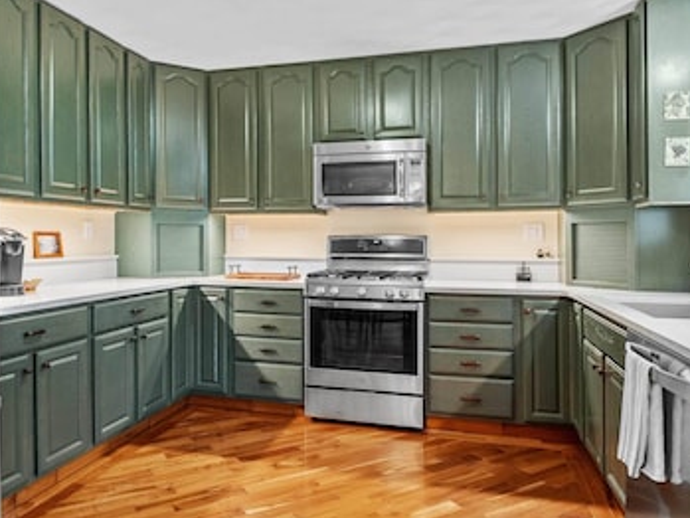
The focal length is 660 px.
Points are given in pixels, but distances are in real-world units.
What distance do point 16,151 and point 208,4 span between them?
1.24 meters

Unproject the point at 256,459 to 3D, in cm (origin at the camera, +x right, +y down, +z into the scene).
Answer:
(-48, 108, 343)

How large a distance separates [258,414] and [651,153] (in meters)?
2.81

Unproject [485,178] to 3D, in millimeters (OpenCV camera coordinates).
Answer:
(882, -493, 4294)

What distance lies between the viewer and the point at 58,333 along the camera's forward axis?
288cm

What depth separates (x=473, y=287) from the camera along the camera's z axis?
3.99 m

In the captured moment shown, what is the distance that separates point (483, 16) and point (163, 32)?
1.83 metres

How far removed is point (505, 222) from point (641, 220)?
101cm

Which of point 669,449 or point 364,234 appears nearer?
point 669,449

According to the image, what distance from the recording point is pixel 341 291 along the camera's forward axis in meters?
4.19

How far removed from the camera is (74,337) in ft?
9.91

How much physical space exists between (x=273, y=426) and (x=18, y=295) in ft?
5.86

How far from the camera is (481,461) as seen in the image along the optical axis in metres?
3.47

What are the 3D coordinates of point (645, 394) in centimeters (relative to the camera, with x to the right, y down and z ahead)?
(90, 41, 199)

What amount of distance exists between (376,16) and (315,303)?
1.72m

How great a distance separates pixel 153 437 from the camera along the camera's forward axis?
3.82m

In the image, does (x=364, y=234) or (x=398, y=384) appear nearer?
(x=398, y=384)

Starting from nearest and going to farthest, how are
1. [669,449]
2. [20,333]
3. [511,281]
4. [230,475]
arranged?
[669,449] → [20,333] → [230,475] → [511,281]

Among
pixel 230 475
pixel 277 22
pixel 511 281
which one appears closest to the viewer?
pixel 230 475

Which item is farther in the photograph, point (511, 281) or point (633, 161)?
point (511, 281)

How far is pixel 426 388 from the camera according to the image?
4.02m

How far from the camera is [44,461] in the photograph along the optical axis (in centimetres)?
275

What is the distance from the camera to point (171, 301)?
13.6ft
